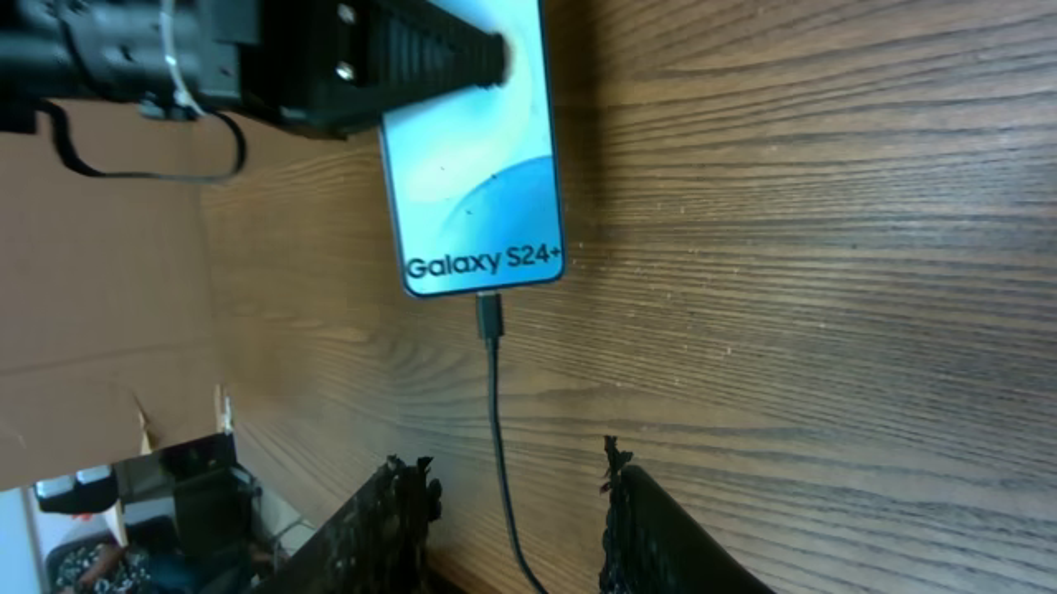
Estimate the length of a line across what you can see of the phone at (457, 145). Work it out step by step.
True size ~ 7.4 cm
Endpoints: (383, 153), (552, 137)
Size in pixels = sqrt((552 - 383)**2 + (153 - 137)**2) = 170 px
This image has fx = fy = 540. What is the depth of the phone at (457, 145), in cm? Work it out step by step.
Distance from the camera = focal length * true size / size in pixels = 540 * 7.4 / 170 = 23.5 cm
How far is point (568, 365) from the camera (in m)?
0.322
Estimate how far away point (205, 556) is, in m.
2.864
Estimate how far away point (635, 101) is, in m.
0.266
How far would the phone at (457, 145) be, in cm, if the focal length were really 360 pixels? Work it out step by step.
Distance from the camera = focal length * true size / size in pixels = 360 * 7.4 / 170 = 15.7 cm
